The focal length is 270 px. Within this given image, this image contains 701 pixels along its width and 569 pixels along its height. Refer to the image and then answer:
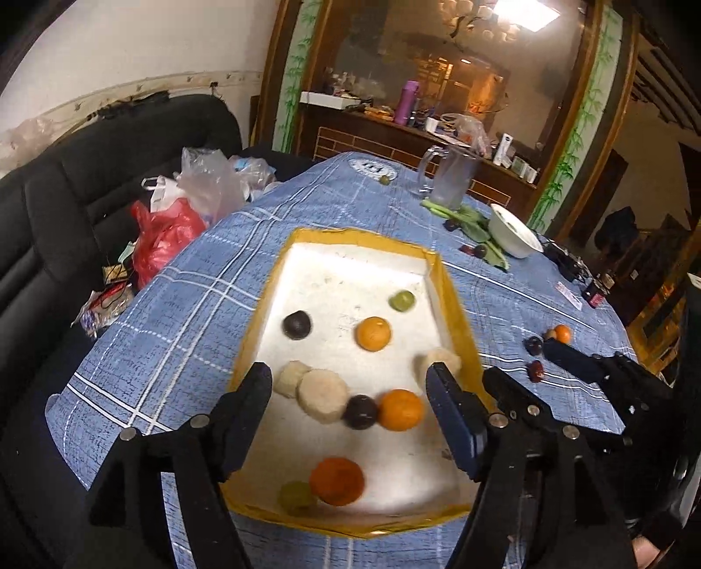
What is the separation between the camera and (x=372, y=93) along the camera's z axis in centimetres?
111.7

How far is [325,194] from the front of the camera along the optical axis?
45.1cm

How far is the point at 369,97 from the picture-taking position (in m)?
1.138

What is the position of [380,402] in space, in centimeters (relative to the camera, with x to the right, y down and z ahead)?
(2.5, 8.4, 19.8)

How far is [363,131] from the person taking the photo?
108.0 cm

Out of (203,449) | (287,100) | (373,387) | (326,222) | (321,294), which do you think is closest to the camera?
(203,449)

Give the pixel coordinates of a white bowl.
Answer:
(515,231)

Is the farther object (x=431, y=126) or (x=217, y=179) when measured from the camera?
(x=431, y=126)

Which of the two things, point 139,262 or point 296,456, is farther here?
point 139,262

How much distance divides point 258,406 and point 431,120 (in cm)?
134.7

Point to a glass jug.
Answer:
(451, 180)

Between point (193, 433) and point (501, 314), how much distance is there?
0.388 m

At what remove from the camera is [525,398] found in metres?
0.109

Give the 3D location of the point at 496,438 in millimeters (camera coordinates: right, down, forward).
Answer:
(45, 45, 66)

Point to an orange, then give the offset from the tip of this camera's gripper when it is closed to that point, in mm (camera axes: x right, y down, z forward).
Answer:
(336, 480), offset (-8, 81, 8)

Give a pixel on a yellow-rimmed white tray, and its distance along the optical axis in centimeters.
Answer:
(453, 302), 27.6 centimeters

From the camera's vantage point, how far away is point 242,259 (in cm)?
28.8

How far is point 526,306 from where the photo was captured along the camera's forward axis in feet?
1.218

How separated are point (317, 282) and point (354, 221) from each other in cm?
14.5

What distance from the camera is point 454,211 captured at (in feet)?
1.785

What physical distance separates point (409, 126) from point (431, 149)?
75.7 centimetres
